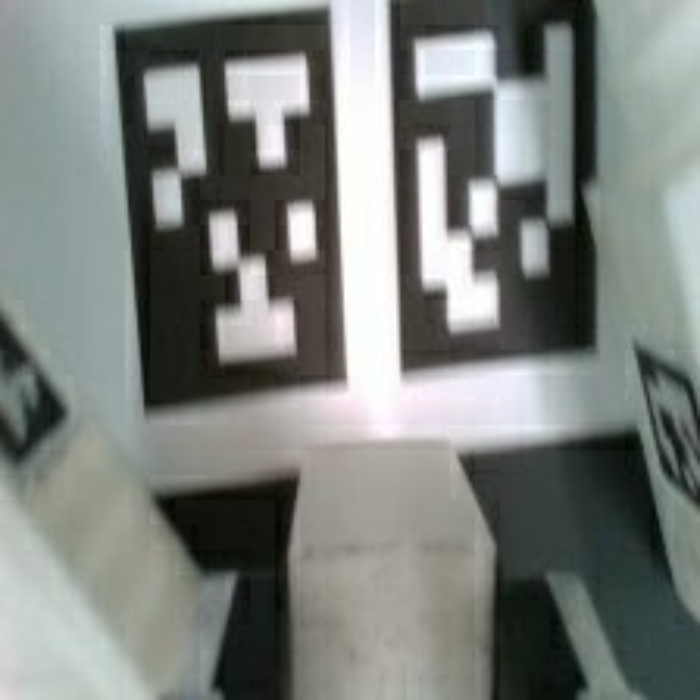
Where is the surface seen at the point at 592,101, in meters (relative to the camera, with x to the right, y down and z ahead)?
(0.058, -0.034, 0.122)

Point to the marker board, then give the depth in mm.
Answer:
(360, 392), 125 mm

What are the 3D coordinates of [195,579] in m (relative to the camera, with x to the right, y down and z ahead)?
(-0.041, 0.034, 0.128)

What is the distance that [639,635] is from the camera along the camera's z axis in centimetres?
13.5

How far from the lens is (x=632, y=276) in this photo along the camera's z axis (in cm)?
11.7

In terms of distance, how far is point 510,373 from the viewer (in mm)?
127

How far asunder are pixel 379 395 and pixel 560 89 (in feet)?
0.20

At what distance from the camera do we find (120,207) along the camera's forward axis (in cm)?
11.9

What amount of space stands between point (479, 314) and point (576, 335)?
2.5cm

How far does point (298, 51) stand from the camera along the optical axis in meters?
0.12

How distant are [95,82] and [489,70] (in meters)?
0.09

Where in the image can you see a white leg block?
(392, 579)

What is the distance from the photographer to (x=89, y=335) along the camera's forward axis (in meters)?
0.12

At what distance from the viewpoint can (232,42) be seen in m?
0.12

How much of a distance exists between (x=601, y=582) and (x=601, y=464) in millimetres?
19

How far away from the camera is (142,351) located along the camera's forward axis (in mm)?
122
